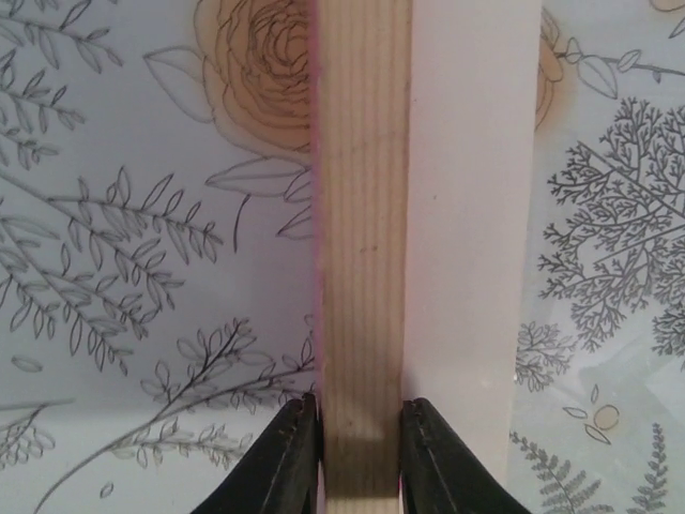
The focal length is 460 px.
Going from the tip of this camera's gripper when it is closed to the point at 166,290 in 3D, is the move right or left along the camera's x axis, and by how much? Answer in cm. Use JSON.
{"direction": "left", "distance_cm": 3.9}

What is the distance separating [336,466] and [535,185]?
7.3cm

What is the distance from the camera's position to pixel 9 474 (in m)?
0.100

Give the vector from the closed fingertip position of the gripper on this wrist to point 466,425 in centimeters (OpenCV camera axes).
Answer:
(2.6, 0.5, 1.2)

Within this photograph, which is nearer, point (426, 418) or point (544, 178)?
point (426, 418)

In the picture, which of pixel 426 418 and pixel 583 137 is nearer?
pixel 426 418

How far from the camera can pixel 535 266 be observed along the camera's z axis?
10.6 cm

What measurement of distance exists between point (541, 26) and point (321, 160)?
0.182 ft

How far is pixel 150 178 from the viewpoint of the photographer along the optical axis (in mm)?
90

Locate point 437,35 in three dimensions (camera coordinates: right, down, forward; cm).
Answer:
(1.8, -4.1, 8.6)

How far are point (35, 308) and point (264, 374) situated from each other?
4.8cm

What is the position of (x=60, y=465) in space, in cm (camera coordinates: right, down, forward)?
(-6.2, 4.6, 10.1)

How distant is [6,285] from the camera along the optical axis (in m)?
0.091

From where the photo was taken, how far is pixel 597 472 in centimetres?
12.3

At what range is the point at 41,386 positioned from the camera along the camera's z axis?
0.097 m

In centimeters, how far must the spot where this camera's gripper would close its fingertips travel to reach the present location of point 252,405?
2.5

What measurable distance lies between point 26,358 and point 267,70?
7.6cm

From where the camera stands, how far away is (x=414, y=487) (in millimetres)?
80

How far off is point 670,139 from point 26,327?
5.71 inches

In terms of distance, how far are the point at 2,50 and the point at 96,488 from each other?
0.091 meters

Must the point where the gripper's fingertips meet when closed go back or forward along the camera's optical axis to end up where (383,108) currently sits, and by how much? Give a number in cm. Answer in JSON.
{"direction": "back", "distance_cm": 1.8}

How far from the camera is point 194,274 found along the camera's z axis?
0.096m

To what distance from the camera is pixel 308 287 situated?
0.100m

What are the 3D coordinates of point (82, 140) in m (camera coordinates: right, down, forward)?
(-0.049, -0.022, 0.087)
